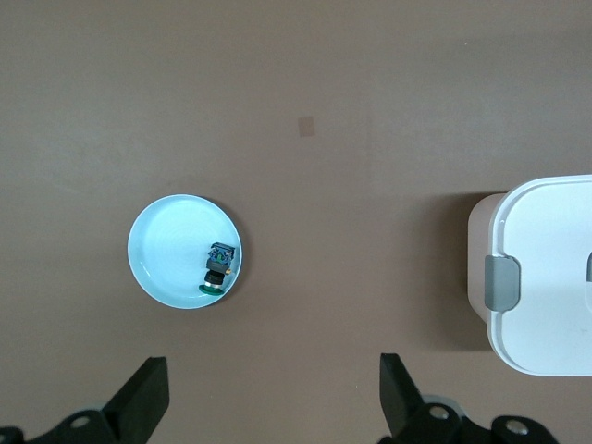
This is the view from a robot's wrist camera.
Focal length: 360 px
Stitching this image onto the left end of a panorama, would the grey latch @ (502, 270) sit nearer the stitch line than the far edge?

Yes.

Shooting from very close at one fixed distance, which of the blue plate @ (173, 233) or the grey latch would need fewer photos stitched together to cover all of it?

The grey latch.

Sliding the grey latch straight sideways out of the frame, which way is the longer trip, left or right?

Left.

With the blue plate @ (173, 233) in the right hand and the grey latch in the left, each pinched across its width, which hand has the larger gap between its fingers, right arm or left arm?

Right arm.

